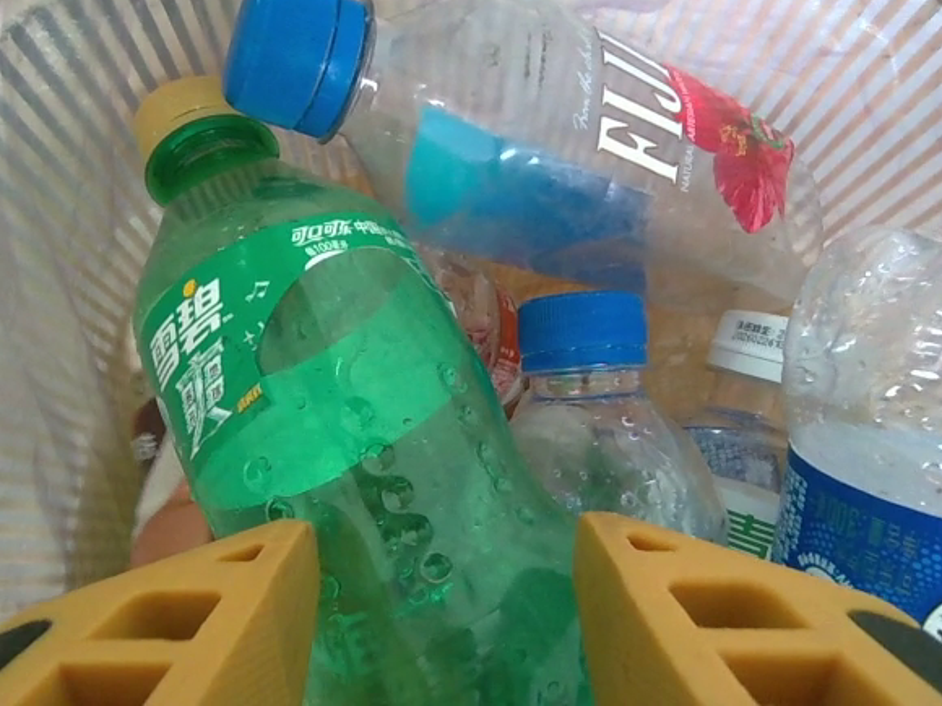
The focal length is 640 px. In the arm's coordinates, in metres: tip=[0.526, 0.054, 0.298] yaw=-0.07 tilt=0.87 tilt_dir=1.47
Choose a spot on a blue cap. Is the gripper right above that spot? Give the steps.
Blue cap: at (585, 343)
Where the gripper would land: (439, 545)
Error right in the image ≈ 0.036 m
Error up in the image ≈ 0.048 m
Image right, in the arm's axes = (cos(yaw), sin(yaw)) = (cos(-0.07), sin(-0.07)) = (0.998, -0.070)
Image up, in the arm's axes = (-sin(yaw), cos(yaw)) = (0.070, 0.998)
Move = error right · image right + error up · image up = 0.036 · (0.998, -0.070) + 0.048 · (0.070, 0.998) = (0.039, 0.045) m
Goal = tip + move = (0.526, 0.054) + (0.039, 0.045) = (0.565, 0.099) m
Distance to move = √(0.039² + 0.045²) = 0.060 m
Lined up (within 0.02 m)? 0.060 ≥ 0.02, so no
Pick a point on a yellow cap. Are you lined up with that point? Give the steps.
Yellow cap: at (182, 106)
Where the gripper would land: (439, 545)
Error right in the image ≈ -0.056 m
Error up in the image ≈ 0.090 m
Image right, in the arm's axes = (cos(yaw), sin(yaw)) = (cos(-0.07), sin(-0.07)) = (0.998, -0.070)
Image up, in the arm's axes = (-sin(yaw), cos(yaw)) = (0.070, 0.998)
Move = error right · image right + error up · image up = -0.056 · (0.998, -0.070) + 0.090 · (0.070, 0.998) = (-0.050, 0.094) m
Goal = tip + move = (0.526, 0.054) + (-0.050, 0.094) = (0.476, 0.148) m
Distance to move = √((-0.050)² + 0.094²) = 0.106 m
Lined up (within 0.02 m)? 0.106 ≥ 0.02, so no
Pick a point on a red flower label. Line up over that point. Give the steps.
Red flower label: at (752, 171)
Where the gripper would land: (439, 545)
Error right in the image ≈ 0.078 m
Error up in the image ≈ 0.090 m
Image right, in the arm's axes = (cos(yaw), sin(yaw)) = (cos(-0.07), sin(-0.07)) = (0.998, -0.070)
Image up, in the arm's axes = (-sin(yaw), cos(yaw)) = (0.070, 0.998)
Move = error right · image right + error up · image up = 0.078 · (0.998, -0.070) + 0.090 · (0.070, 0.998) = (0.084, 0.084) m
Goal = tip + move = (0.526, 0.054) + (0.084, 0.084) = (0.610, 0.138) m
Distance to move = √(0.084² + 0.084²) = 0.119 m
Already lined up (within 0.02 m)? 0.119 ≥ 0.02, so no
